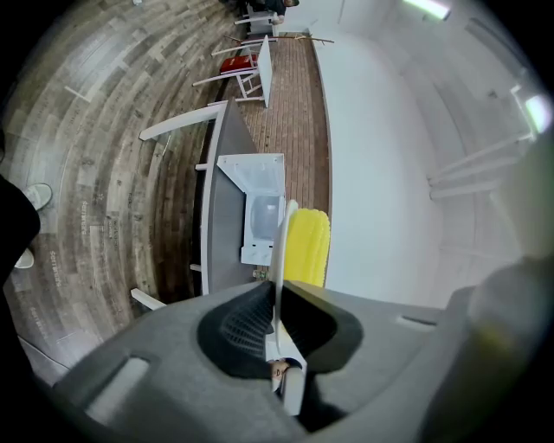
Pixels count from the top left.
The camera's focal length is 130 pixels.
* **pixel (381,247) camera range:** 106 centimetres
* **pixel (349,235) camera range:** 108 centimetres
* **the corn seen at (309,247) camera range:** 13 centimetres
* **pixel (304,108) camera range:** 125 centimetres
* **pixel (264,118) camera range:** 128 centimetres
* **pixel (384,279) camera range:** 105 centimetres
